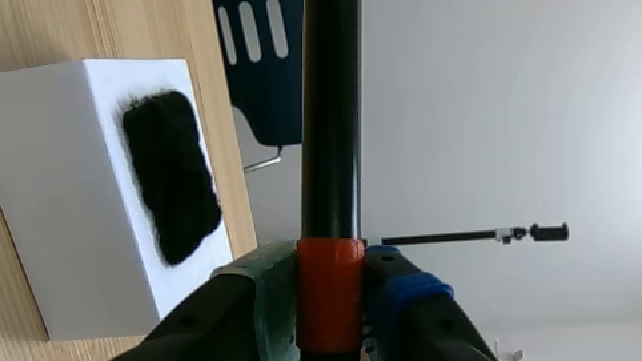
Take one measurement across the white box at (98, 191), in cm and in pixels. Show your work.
True size: about 15.1 cm
Edge pixels: (68, 63), (132, 335)
Size in pixels = sqrt((132 - 68)^2 + (335 - 63)^2) = 279 px
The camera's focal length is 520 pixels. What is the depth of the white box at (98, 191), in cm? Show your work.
Depth = focal length * true size / size in pixels = 520 * 15.1 / 279 = 28.1 cm
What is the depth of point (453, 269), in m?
2.251
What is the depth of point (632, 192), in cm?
191.5
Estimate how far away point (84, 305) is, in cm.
30.2
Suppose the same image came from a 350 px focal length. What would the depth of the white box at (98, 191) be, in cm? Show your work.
Depth = focal length * true size / size in pixels = 350 * 15.1 / 279 = 18.9 cm
